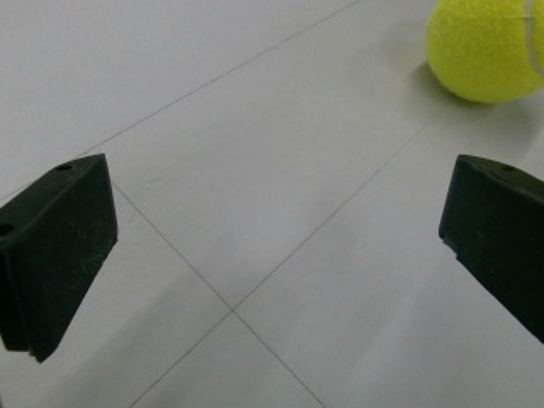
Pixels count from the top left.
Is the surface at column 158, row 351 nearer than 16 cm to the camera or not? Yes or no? Yes.
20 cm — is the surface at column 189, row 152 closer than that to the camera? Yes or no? Yes.
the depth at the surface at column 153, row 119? 16.7 cm.
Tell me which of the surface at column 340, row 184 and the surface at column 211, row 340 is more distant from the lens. The surface at column 340, row 184.
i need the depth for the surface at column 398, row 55 21.9 cm.
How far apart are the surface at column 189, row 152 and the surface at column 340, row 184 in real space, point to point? 6.7 cm.
